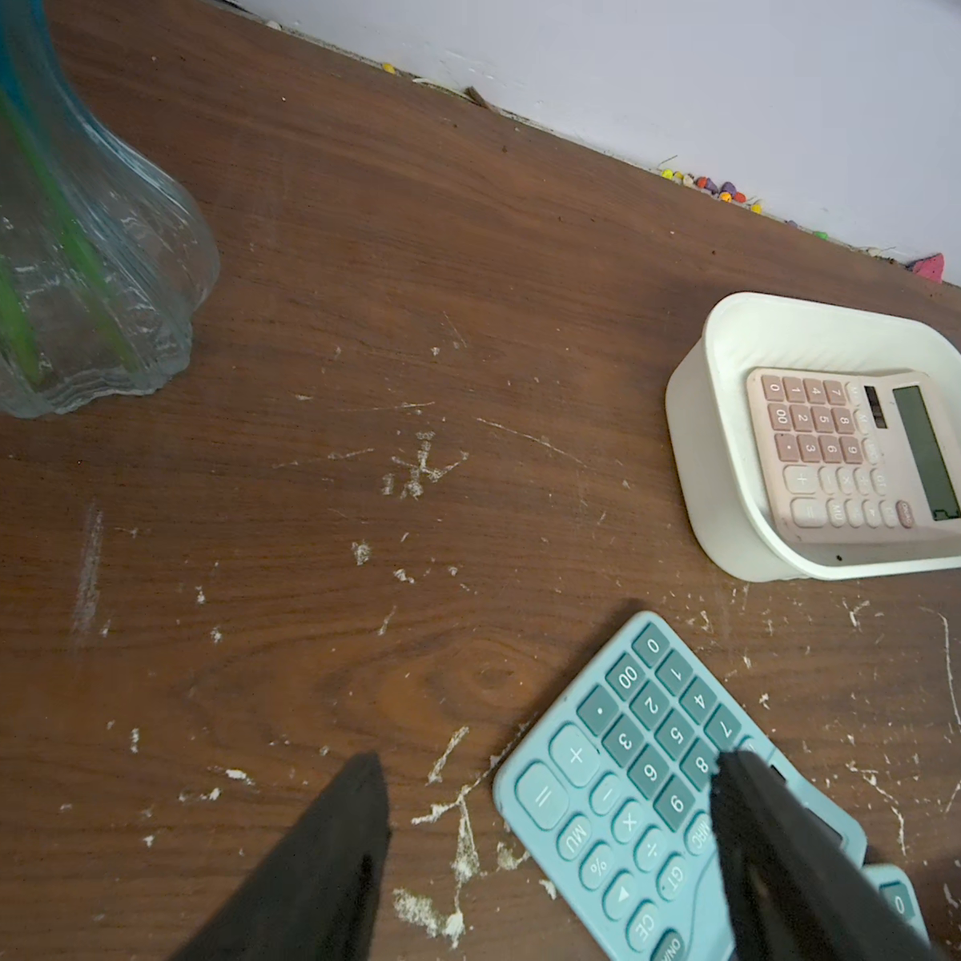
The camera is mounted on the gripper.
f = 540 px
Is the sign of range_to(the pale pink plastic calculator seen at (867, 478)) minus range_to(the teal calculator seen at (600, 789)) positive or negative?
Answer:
Positive.
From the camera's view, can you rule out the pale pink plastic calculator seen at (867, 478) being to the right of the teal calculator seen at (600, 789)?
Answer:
No.
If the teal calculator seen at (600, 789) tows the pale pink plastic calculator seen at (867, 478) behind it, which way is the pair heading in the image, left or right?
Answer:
Left.
